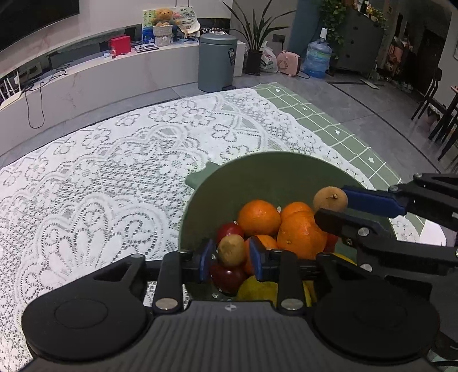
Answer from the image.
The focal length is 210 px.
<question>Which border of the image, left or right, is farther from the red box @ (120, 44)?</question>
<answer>right</answer>
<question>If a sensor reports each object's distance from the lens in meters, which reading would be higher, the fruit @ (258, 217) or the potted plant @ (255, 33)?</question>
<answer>the potted plant</answer>
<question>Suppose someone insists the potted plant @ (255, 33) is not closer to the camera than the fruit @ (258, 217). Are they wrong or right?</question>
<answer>right</answer>
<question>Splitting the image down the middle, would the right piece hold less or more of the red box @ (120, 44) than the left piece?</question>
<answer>less</answer>
